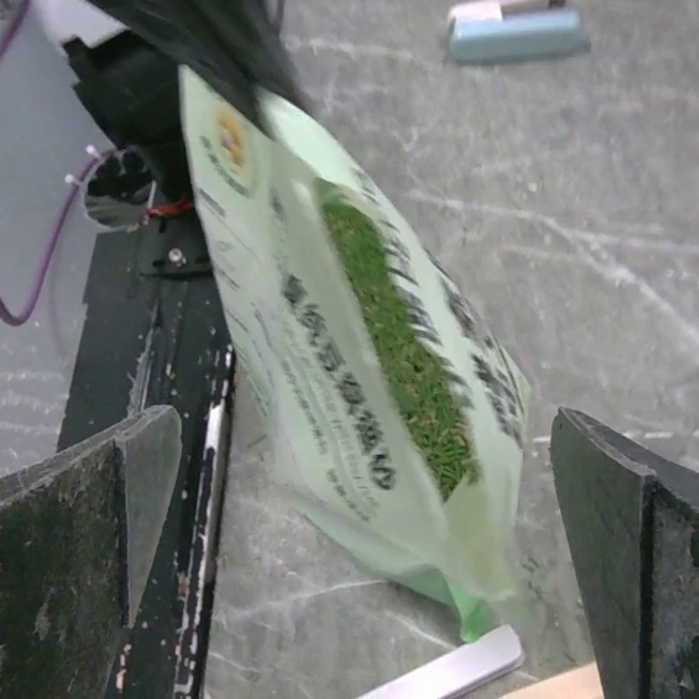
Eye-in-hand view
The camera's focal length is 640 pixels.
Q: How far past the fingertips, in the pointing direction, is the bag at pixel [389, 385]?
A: 0.009 metres
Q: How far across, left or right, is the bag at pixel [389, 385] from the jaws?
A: right by 0.006 metres
